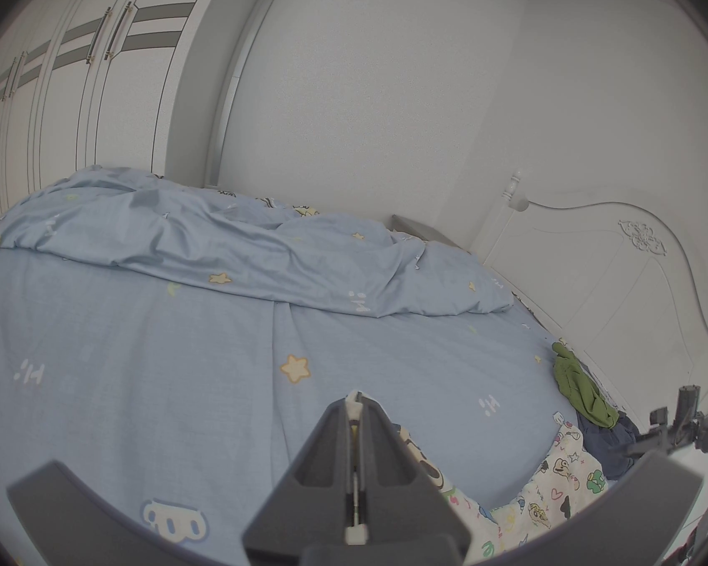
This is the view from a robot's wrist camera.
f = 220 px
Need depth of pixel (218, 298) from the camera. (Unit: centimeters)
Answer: approximately 28.5 cm
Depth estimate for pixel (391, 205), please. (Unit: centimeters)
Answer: approximately 144.7 cm
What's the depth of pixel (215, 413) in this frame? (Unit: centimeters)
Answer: approximately 16.1 cm
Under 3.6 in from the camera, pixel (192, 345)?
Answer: no
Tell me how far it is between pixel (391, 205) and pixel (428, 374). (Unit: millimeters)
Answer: approximately 1335 mm
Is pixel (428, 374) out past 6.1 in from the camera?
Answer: yes
